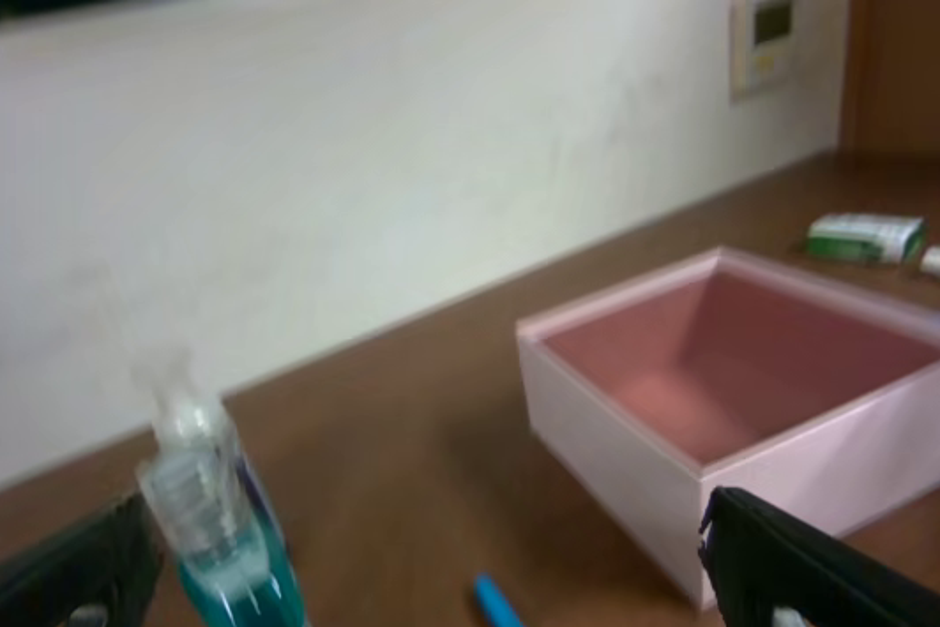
Operator: Does the box at (730, 373) sit on the left-hand side of the gripper in this picture?
A) Yes B) No
Robot: B) No
Operator: left/right distance from the fingertips to the bottle at (235, 573)
A) right by 0.07 meters B) left by 0.07 meters
Robot: B) left by 0.07 meters
Operator: how much further does the gripper need to advance to be level with the bottle at (235, 573)
A) 0.08 meters B) 0.14 meters C) 0.04 meters D) 0.02 meters
Robot: A) 0.08 meters
Operator: The box at (730, 373) — how far ahead of the fingertips along the approach axis?
A) 0.33 meters B) 0.21 meters C) 0.52 meters D) 0.14 meters
Robot: A) 0.33 meters
